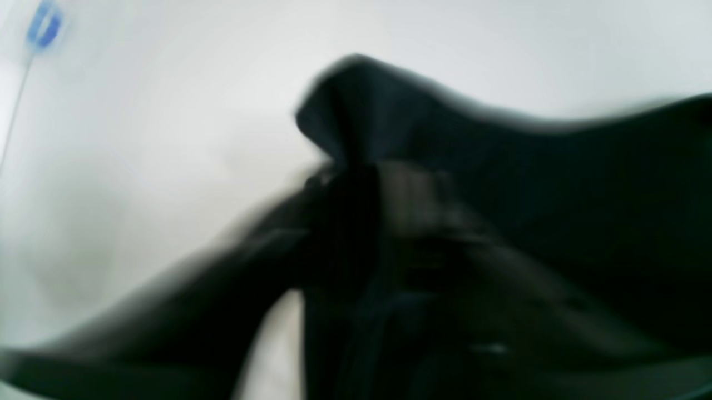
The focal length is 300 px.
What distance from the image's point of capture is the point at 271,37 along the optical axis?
0.768 ft

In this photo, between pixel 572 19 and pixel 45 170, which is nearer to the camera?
pixel 572 19

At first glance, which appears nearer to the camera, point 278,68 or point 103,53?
point 278,68

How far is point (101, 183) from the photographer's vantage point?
281 millimetres

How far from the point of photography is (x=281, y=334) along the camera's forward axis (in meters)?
0.183

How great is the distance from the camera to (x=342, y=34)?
0.683ft

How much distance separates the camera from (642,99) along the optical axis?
5.45 inches

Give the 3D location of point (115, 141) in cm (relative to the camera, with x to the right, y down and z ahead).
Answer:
(-23.4, -5.9, 28.4)

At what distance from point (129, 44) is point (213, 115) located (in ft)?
0.538

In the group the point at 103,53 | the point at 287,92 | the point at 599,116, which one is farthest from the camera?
the point at 103,53

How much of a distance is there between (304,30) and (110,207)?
0.759 feet

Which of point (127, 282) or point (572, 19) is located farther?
point (127, 282)

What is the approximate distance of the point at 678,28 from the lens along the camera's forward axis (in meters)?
0.138

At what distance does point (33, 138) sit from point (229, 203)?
325mm

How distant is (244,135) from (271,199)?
0.058m

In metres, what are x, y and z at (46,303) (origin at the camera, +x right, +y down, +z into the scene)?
(-0.301, 0.096, 0.282)

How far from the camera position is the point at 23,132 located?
359 mm

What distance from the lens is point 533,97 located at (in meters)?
0.156

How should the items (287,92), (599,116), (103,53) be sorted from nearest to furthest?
(599,116), (287,92), (103,53)

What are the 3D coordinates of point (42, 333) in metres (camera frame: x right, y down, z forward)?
(-0.300, 0.122, 0.277)

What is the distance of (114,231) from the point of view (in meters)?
0.263

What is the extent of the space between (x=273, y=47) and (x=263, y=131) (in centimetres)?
6.9

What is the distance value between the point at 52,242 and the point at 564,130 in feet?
1.442
